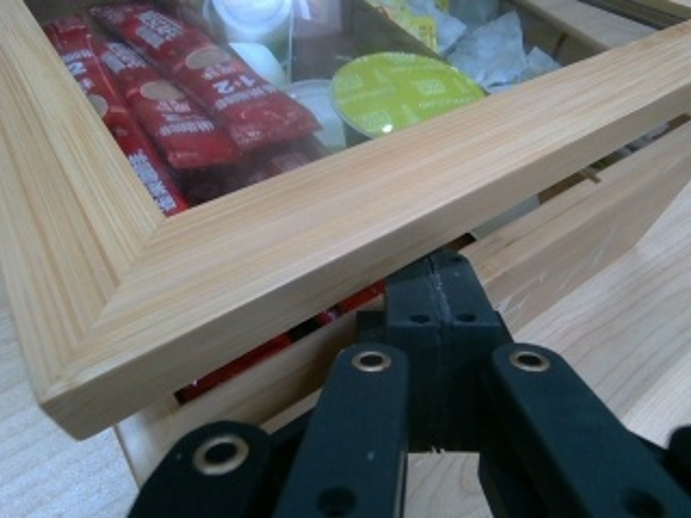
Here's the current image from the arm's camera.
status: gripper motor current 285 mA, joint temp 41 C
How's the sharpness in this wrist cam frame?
a bit soft and grainy

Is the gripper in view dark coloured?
yes, it's black

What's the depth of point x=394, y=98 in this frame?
0.148 meters.

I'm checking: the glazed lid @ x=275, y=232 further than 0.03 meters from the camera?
Yes.

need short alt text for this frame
Black gripper at the raised lid of a wooden box

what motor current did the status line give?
The gripper motor current was 285 mA.

